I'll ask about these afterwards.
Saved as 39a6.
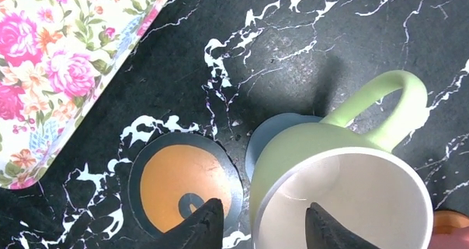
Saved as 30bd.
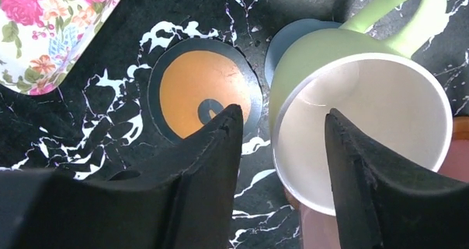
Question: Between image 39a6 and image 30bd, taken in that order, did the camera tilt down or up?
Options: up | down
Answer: down

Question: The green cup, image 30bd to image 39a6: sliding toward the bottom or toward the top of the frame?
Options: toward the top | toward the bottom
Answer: toward the bottom

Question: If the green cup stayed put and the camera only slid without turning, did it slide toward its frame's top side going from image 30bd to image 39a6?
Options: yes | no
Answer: yes

